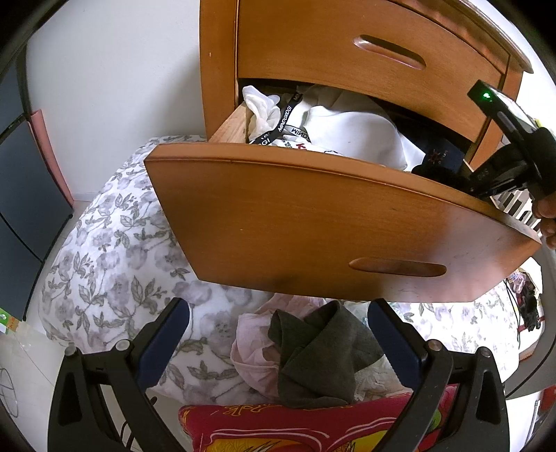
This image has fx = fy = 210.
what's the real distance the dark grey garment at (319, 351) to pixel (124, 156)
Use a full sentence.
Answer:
The straight-line distance between the dark grey garment at (319, 351) and pixel (124, 156) is 103.6cm.
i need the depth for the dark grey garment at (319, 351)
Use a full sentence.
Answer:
The photo places the dark grey garment at (319, 351) at a depth of 21.0cm.
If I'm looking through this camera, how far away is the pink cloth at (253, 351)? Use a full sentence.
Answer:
The scene depth at the pink cloth at (253, 351) is 24.8cm.
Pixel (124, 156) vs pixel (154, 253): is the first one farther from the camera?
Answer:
yes
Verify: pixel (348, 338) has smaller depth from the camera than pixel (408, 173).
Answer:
no
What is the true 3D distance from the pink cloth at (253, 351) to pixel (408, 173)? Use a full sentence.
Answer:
The distance separating the pink cloth at (253, 351) and pixel (408, 173) is roughly 25.7cm.
